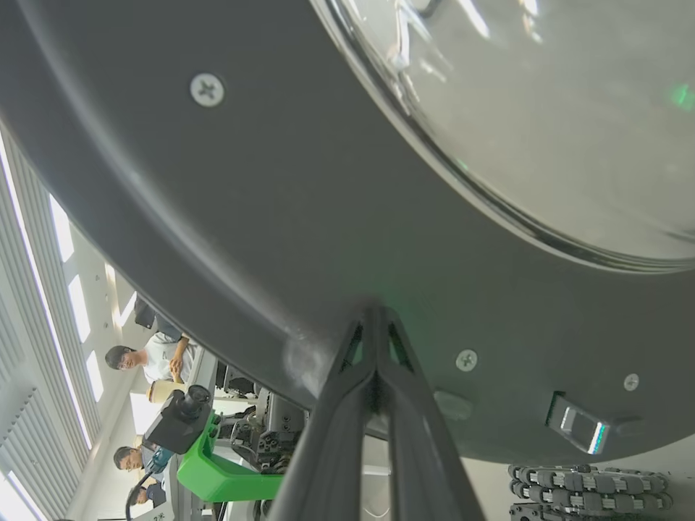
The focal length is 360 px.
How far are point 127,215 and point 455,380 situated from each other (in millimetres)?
105

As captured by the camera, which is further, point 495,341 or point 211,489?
point 211,489

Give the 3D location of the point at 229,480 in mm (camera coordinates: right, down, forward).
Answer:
(-70, 131, 211)

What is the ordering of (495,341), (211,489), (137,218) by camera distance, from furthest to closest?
(211,489)
(495,341)
(137,218)

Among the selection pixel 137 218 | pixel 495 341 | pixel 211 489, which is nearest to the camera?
pixel 137 218

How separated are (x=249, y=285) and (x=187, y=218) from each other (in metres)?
0.024

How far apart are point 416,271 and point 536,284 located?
4.1cm

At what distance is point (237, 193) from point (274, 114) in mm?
22

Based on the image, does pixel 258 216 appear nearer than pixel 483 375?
Yes

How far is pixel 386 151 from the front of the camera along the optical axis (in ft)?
0.314

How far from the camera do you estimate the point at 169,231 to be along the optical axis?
91 mm

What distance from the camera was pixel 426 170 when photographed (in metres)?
0.099

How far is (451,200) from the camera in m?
0.101

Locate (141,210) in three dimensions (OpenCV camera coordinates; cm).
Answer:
(-5.1, -1.2, 8.9)

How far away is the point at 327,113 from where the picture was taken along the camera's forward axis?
0.092 metres

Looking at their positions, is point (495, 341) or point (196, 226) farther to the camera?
point (495, 341)

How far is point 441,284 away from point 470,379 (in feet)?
0.116

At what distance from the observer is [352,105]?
0.092 m

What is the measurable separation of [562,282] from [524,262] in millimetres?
18

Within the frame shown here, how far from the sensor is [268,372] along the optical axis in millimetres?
103

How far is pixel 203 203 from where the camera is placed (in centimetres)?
9.2

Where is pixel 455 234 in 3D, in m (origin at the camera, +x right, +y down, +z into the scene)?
(0.031, -0.008, 0.102)

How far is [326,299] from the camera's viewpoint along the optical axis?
10.2cm
